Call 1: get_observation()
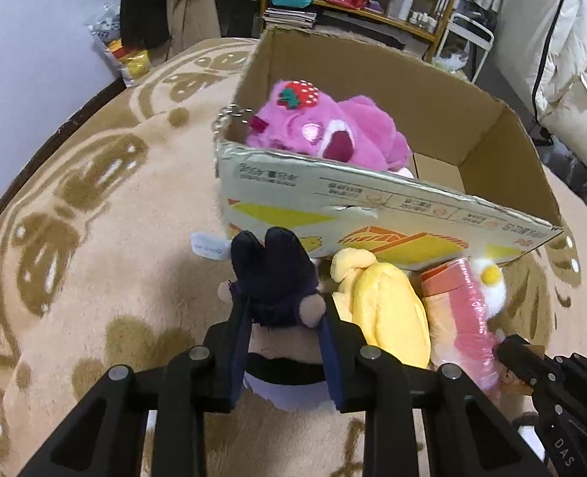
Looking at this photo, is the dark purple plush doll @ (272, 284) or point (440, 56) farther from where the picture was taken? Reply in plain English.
The farther one is point (440, 56).
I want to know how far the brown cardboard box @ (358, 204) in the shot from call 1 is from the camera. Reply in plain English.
It's 5.1 inches away.
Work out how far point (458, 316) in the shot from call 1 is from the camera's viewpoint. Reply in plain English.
Depth: 6.6 inches.
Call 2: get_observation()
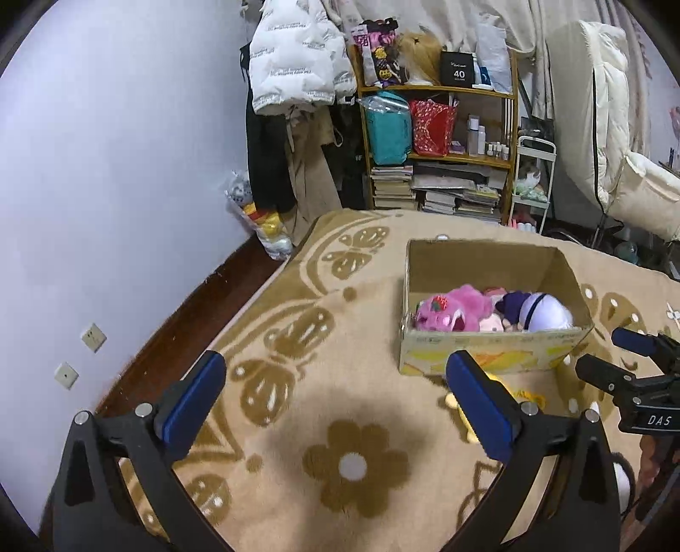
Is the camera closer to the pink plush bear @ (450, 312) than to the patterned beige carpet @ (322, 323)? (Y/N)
Y
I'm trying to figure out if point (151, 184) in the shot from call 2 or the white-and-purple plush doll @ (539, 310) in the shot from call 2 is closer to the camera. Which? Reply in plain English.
The white-and-purple plush doll @ (539, 310) in the shot from call 2, by the look of it.
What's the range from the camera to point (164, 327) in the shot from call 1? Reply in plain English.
Close to 6.5 inches.
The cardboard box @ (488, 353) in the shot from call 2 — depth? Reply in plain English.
9.8 inches, roughly.
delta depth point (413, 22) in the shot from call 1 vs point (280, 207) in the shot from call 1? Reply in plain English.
Close to 23.9 inches.
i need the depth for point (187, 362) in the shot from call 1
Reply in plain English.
Roughly 2.8 inches.
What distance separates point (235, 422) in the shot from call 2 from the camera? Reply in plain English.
Roughly 11.6 inches from the viewpoint.
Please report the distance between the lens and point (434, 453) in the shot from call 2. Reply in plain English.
The camera is 9.1 inches from point (434, 453) in the shot from call 2.
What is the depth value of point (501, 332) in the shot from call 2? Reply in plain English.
Looks like 8.7 inches.
